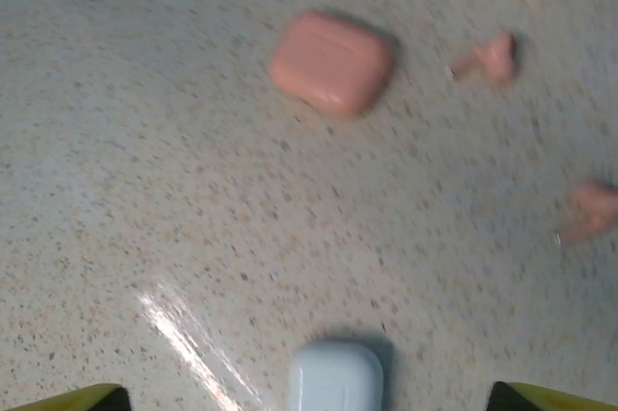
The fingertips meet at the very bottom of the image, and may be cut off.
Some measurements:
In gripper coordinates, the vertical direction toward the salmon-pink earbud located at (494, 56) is up.
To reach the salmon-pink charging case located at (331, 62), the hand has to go right.
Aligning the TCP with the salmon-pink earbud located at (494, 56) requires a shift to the right.
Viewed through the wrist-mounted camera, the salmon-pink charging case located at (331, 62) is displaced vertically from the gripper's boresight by 6.1 cm up.
